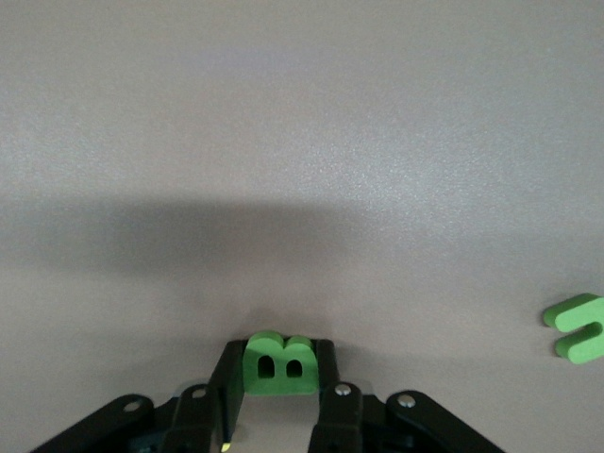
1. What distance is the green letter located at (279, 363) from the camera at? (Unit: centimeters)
Roughly 14.5 cm from the viewpoint.
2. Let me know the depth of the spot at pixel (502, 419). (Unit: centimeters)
15.7 cm from the camera.
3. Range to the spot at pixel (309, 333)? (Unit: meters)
About 0.155 m.
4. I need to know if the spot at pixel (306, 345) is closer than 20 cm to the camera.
yes
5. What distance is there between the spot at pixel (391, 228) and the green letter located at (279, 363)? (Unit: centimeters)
Just about 7.1 cm.
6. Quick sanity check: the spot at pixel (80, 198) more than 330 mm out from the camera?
no
